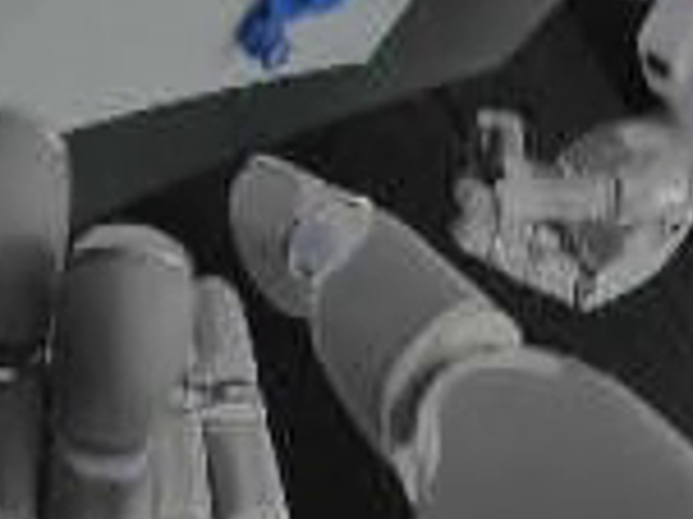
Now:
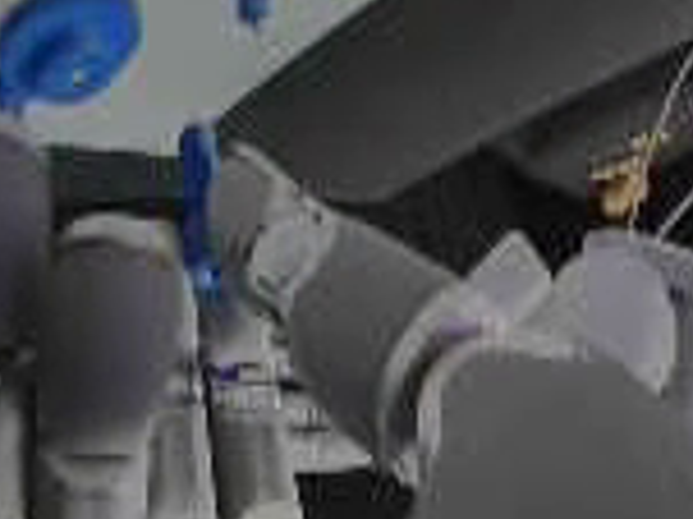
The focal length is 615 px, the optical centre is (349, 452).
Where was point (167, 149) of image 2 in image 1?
[358, 56]
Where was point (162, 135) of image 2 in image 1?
[374, 30]
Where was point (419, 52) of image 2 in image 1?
out of view
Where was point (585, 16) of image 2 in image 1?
out of view
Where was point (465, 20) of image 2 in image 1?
out of view
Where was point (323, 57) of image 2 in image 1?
out of view
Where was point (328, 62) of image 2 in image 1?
out of view
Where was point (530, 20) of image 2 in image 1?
out of view
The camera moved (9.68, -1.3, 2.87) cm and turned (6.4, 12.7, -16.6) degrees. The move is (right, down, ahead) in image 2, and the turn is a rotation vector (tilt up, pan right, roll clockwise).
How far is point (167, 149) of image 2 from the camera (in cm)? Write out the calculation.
Same point in image 1: (358, 56)
Lens distortion: too large to triangulate
Estimated depth ≈ 37.7 cm
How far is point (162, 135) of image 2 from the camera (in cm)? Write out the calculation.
Same point in image 1: (374, 30)
Lens distortion: too large to triangulate
Estimated depth ≈ 35.2 cm
